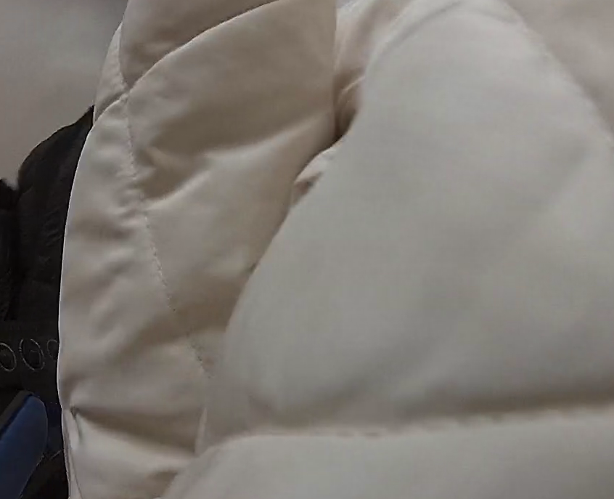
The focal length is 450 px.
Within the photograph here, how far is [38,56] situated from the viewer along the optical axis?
785 mm

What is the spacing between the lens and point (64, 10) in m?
0.81

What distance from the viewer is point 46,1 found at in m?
0.79

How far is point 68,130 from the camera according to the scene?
507 mm

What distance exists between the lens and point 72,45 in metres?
0.82
